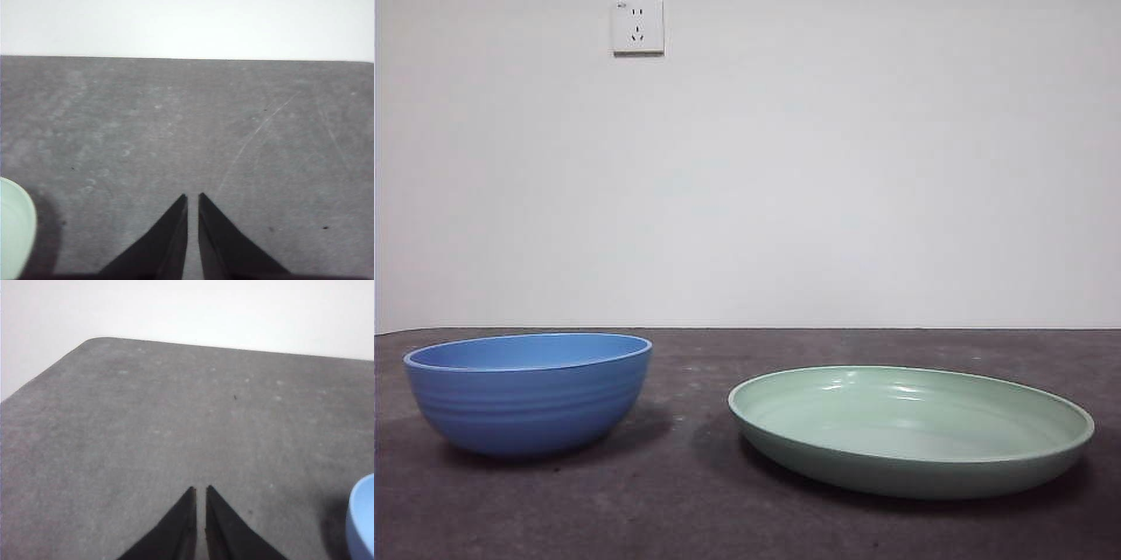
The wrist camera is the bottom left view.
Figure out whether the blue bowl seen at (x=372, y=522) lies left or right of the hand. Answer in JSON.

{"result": "right"}

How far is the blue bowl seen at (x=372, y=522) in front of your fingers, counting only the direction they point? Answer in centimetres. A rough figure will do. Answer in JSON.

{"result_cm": 10}

